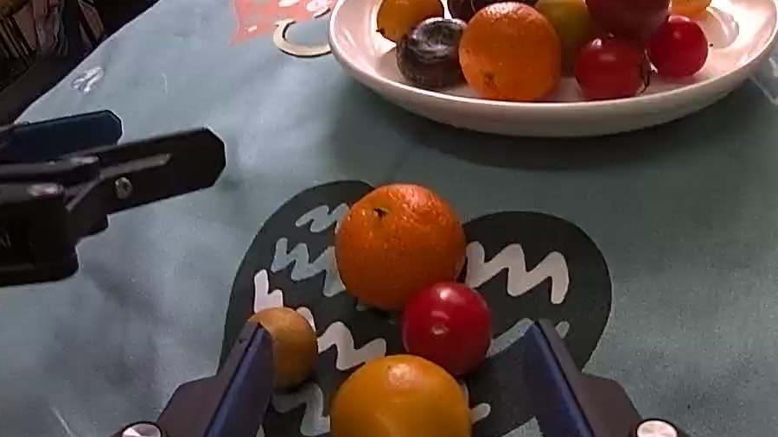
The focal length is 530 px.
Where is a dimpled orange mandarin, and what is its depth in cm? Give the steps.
Pixel: (401, 245)
Edges: (341, 277), (453, 211)
Span in pixels = sqrt((453 - 341)^2 + (277 - 211)^2) = 130 px
Actual span ≈ 4.3 cm
Depth = focal length * actual span / span in pixels = 530 * 4.3 / 130 = 17.5 cm
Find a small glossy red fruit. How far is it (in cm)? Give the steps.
Pixel: (446, 327)
Edges: (406, 303), (489, 345)
Span in pixels = sqrt((489 - 406)^2 + (345 - 303)^2) = 93 px
Actual span ≈ 2.8 cm
Depth = focal length * actual span / span in pixels = 530 * 2.8 / 93 = 16.0 cm
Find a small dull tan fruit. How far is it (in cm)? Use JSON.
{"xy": [290, 345], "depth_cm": 16.2}
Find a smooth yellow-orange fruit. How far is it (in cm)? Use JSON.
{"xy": [401, 429], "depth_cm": 12.0}
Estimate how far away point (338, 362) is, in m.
0.174
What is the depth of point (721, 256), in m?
0.162
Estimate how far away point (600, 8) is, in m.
0.210
